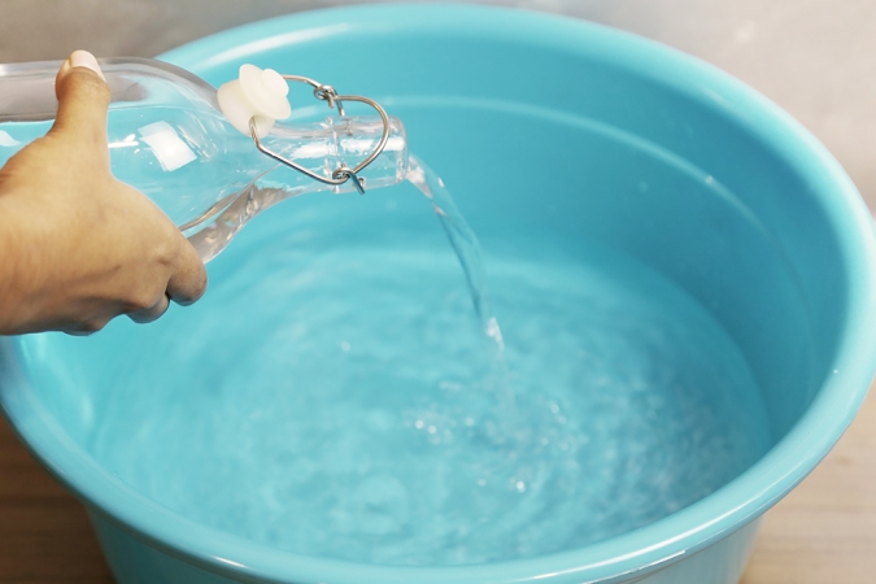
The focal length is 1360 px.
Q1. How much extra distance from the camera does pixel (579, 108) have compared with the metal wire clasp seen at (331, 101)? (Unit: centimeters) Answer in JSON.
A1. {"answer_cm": 20.4}

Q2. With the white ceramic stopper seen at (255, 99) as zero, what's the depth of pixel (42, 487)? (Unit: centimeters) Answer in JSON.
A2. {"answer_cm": 22.8}

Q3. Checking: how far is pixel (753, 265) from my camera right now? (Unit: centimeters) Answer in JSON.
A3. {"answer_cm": 75.5}

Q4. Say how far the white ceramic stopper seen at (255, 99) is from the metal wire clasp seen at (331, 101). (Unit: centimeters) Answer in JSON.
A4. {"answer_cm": 6.2}

